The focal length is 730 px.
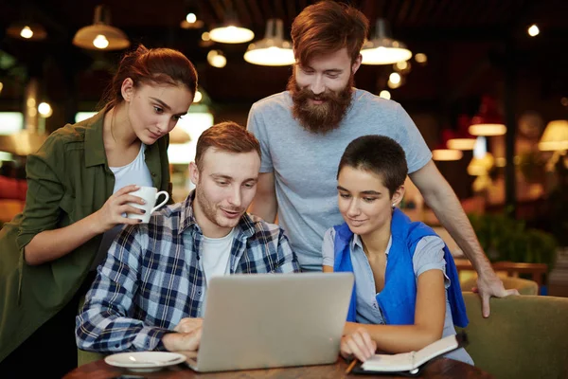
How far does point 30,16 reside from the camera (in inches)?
319

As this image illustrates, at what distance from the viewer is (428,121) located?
51.5 ft

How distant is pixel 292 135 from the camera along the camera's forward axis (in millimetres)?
2654

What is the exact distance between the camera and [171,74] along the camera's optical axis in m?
2.37

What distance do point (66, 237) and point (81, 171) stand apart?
273 millimetres

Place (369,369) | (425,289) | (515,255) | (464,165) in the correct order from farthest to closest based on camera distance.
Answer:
(464,165)
(515,255)
(425,289)
(369,369)

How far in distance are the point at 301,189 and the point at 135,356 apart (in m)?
1.05

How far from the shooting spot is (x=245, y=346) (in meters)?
1.69

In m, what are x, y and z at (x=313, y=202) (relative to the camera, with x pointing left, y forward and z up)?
(-0.11, 2.61, -0.05)

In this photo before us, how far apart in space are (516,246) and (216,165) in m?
4.13

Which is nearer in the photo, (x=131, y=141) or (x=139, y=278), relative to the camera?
(x=139, y=278)

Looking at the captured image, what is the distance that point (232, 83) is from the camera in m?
14.2

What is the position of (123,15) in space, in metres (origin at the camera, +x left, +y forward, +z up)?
(2.06, 9.37, 2.23)

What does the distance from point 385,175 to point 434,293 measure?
1.25ft

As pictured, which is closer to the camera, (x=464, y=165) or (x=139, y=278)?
(x=139, y=278)

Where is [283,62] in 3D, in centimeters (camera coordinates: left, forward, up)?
(0, 566, 99)

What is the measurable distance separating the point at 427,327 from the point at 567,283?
6.97 m

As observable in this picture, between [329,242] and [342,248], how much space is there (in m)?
0.09

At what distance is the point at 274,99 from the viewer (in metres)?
2.73

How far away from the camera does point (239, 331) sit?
165cm

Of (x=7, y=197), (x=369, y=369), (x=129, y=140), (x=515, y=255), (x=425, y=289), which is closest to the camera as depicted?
(x=369, y=369)

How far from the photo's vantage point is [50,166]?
2.37 meters
